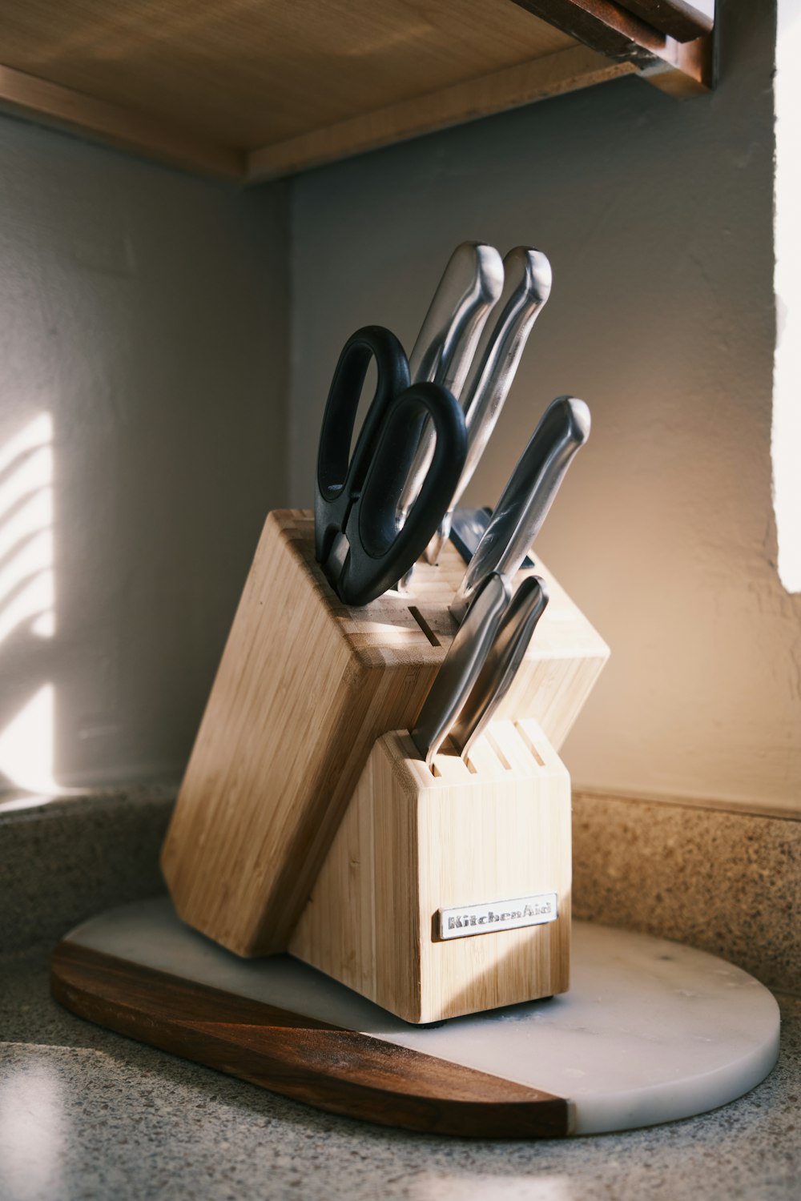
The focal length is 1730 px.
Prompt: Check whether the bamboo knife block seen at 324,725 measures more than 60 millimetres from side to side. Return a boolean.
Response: true

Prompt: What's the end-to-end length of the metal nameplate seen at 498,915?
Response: 53 millimetres

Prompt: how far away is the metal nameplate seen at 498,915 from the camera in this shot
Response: 761 millimetres

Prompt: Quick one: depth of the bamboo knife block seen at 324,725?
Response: 763 millimetres

